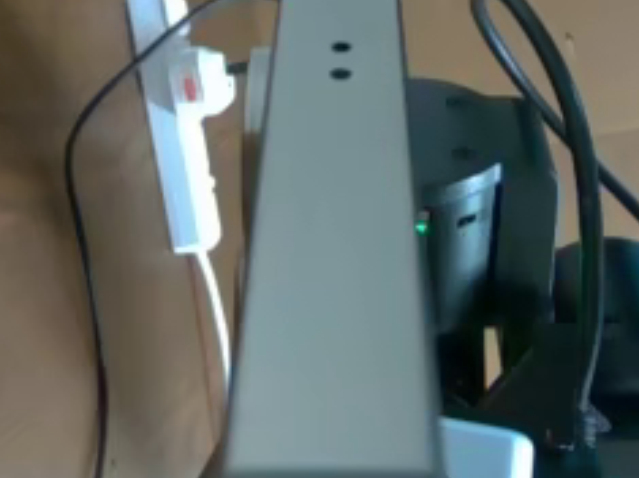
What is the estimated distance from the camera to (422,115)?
10.58 inches

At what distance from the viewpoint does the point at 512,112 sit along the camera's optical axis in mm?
272

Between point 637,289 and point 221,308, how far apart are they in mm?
490

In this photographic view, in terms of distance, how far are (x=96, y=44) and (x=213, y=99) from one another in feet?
0.34

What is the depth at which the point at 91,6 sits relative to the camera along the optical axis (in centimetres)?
58.5

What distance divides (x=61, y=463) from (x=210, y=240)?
0.26 m

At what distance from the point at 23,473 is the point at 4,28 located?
8.95 inches

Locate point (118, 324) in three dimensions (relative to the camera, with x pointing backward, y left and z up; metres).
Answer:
(-0.559, 0.125, -0.052)

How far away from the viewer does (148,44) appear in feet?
2.12

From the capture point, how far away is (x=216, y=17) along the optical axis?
2.915 feet

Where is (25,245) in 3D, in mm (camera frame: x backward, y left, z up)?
(-462, 151, -3)

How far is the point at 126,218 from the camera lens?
595 millimetres

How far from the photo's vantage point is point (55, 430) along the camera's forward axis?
468 mm

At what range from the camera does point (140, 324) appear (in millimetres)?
593

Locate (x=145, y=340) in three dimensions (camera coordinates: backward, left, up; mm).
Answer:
(-600, 115, -67)

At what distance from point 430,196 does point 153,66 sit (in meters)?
0.44

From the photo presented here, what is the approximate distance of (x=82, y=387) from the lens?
504 millimetres

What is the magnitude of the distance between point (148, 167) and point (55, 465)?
0.25 m
